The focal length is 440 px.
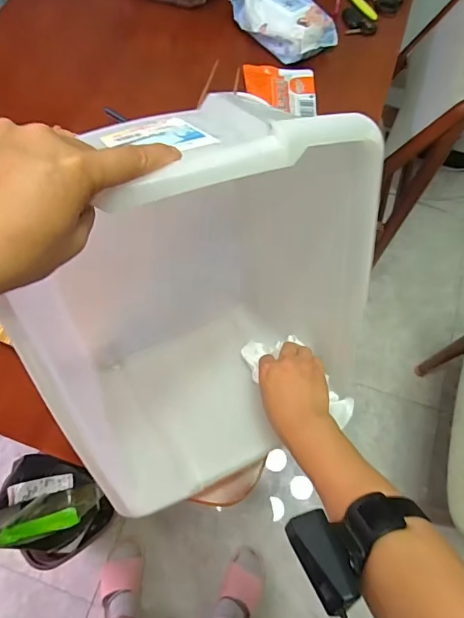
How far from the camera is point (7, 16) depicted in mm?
893

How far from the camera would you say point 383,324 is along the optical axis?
4.666 feet

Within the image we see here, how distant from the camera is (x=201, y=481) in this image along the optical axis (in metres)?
0.516

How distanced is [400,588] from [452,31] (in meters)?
1.043

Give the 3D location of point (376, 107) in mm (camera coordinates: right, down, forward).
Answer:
(277, -386, 836)

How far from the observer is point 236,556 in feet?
4.054

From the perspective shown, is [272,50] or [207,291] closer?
[207,291]

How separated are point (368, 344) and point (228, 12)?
1001mm

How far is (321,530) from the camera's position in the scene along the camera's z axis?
0.363 meters

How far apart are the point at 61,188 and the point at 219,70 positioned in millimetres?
784

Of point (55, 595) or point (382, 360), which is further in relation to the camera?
point (382, 360)

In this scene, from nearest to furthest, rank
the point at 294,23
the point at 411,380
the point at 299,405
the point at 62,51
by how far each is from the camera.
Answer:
the point at 299,405, the point at 294,23, the point at 62,51, the point at 411,380

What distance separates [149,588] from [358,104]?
1.232 meters

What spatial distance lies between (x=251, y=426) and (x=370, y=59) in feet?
2.467

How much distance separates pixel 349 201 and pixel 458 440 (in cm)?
73.4

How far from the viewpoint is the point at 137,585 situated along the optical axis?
1160mm

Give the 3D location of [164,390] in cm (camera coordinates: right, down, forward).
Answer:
(-9.0, 10.9, 59.4)

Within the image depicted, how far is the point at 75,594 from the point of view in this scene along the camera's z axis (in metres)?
1.185

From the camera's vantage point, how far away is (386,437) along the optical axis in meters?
1.272

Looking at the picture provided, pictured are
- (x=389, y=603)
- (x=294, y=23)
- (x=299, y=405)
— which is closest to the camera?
(x=389, y=603)

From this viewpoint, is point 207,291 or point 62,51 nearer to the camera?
point 207,291

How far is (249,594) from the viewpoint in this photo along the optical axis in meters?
1.188

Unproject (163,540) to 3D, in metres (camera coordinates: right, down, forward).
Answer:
(-0.181, 0.615, 1.184)
